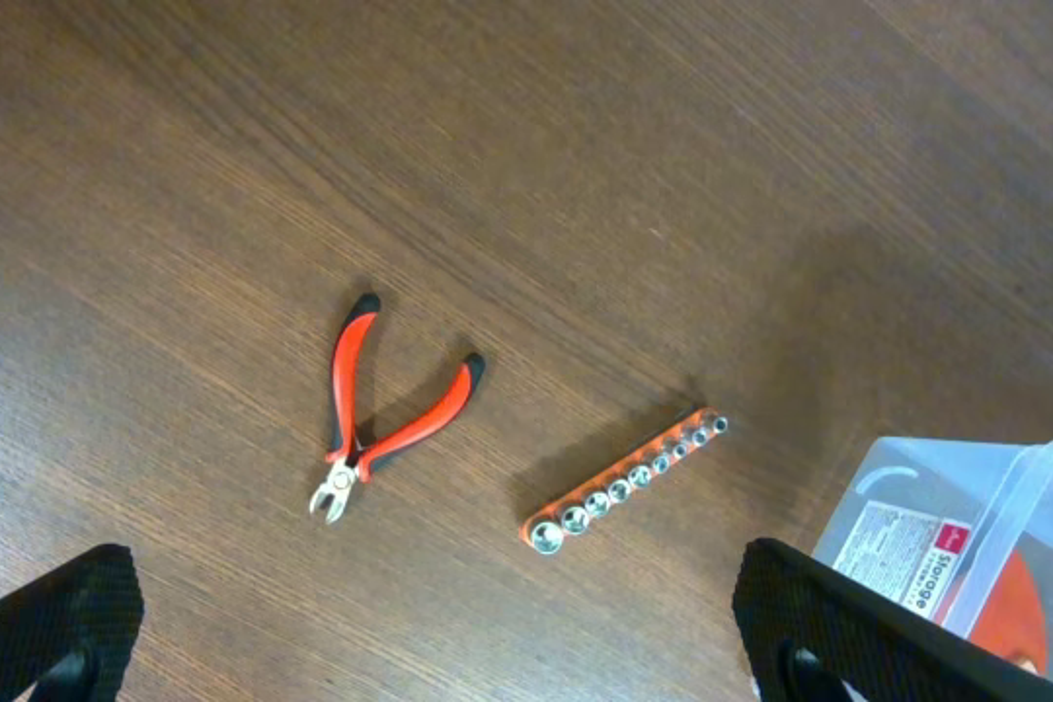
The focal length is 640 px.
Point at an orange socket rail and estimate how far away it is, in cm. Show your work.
Location: (560, 523)
Endpoints: (528, 543), (721, 414)
Size in the image = √((721 − 528)² + (543 − 414)²) = 232 px
Actual size ≈ 12.3 cm
Depth = focal length × actual size ÷ size in the image = 640 × 12.3 ÷ 232 = 33.9 cm
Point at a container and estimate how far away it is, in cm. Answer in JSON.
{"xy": [944, 529], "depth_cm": 28.3}
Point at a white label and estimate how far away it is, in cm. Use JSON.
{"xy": [901, 548], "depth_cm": 29.9}
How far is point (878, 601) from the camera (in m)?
0.07
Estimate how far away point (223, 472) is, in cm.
30.2
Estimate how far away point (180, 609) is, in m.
0.30
